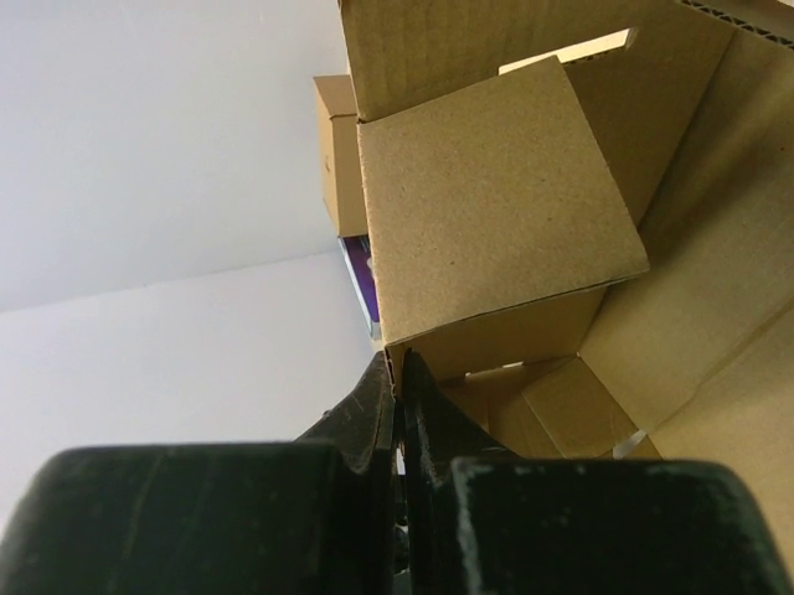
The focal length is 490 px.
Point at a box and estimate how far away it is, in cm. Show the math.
Pixel: (343, 192)
Endpoints: (332, 76), (347, 235)
Apparent span = sqrt((347 - 332)^2 + (235 - 76)^2) = 160 px
Real span: about 19.5 cm
Distance = focal length * real span / apparent span = 490 * 19.5 / 160 = 59.7 cm
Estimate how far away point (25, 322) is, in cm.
87.1
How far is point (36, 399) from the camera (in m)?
0.819
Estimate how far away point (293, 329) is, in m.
0.944
